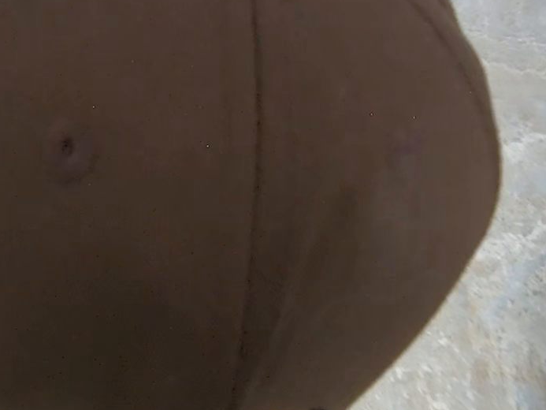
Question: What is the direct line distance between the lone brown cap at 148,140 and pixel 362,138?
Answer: 35 millimeters or so.

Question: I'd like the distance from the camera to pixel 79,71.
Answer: About 79 millimeters.

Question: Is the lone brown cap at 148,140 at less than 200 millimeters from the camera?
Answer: Yes.

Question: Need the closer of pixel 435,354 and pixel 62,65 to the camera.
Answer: Pixel 62,65 sits closer.

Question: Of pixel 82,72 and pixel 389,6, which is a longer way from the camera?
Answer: Pixel 389,6 is further away.

